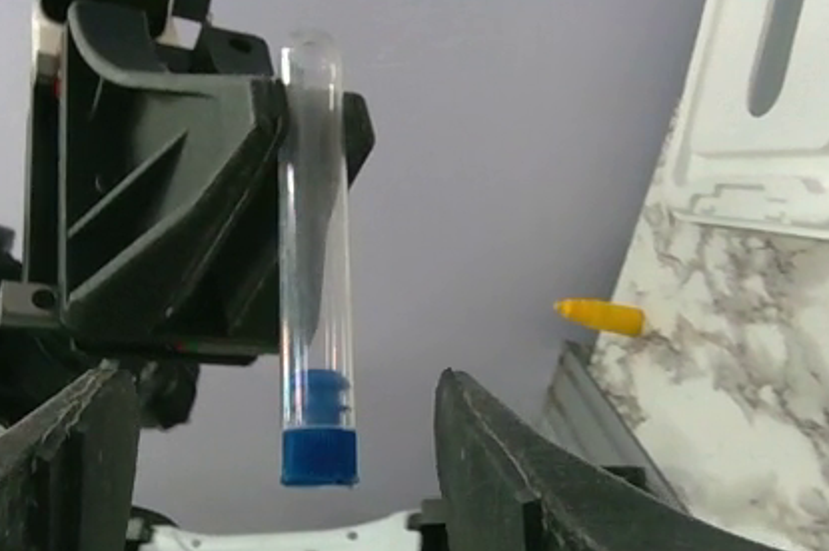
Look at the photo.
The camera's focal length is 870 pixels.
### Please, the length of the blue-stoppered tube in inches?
3.1 inches

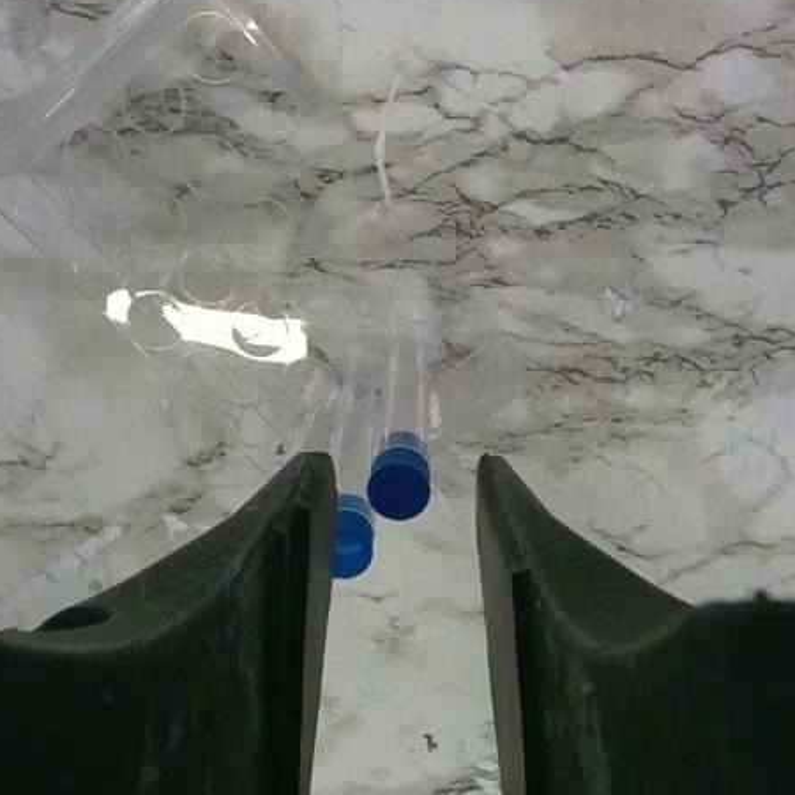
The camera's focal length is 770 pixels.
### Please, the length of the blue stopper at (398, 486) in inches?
0.8 inches

